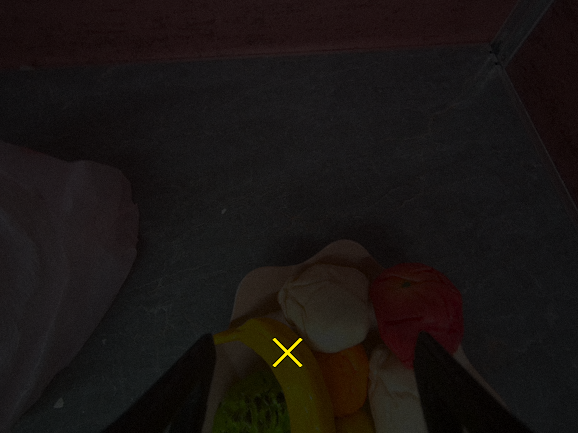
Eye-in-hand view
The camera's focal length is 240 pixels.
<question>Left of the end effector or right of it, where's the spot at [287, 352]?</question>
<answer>left</answer>
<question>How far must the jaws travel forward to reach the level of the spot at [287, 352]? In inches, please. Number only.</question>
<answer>2.2</answer>
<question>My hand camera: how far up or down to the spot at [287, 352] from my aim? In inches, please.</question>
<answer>down by 3.2</answer>
